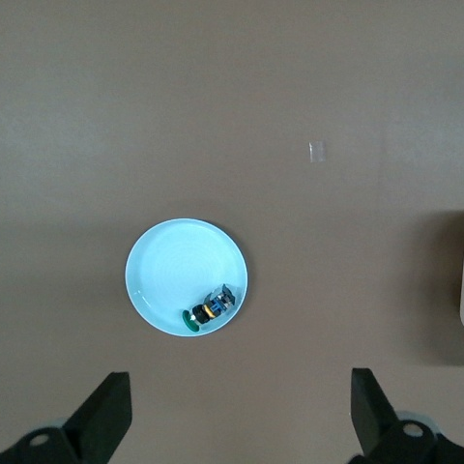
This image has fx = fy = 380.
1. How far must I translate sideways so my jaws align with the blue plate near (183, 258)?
12.0 cm to the left.
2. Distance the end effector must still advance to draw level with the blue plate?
41.5 cm.
